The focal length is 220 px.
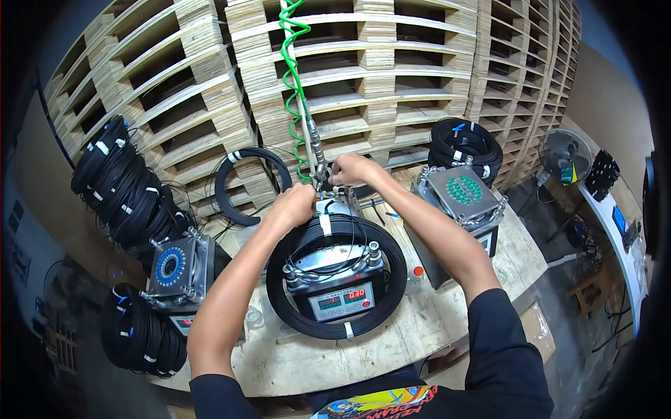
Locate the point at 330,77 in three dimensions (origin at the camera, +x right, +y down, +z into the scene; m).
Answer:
(-0.005, -0.460, 0.670)

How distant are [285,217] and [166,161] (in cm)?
76.5

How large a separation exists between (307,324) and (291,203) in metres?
0.29

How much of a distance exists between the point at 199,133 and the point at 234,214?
1.224 ft

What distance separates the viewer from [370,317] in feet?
1.51

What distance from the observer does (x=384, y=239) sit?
16.93 inches

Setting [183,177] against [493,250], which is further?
[183,177]

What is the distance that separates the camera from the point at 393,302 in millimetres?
449

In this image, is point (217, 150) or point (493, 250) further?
point (217, 150)

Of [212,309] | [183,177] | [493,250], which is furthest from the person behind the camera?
[183,177]

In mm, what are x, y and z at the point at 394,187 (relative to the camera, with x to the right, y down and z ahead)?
(108, -31, 361)

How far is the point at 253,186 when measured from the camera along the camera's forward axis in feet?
3.14

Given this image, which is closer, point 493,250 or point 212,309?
point 212,309

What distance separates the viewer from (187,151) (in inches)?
28.22

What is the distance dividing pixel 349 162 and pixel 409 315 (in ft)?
1.59

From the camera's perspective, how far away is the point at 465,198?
1.569ft

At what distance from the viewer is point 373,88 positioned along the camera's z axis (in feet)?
2.43

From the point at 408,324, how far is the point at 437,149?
0.65 metres

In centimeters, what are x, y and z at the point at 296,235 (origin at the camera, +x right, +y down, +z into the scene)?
(-7.1, 5.9, 41.6)

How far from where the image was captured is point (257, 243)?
0.31m

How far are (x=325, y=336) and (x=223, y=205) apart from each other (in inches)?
24.83

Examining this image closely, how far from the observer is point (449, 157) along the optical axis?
695mm

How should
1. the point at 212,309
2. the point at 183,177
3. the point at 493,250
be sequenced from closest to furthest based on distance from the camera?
the point at 212,309 < the point at 493,250 < the point at 183,177
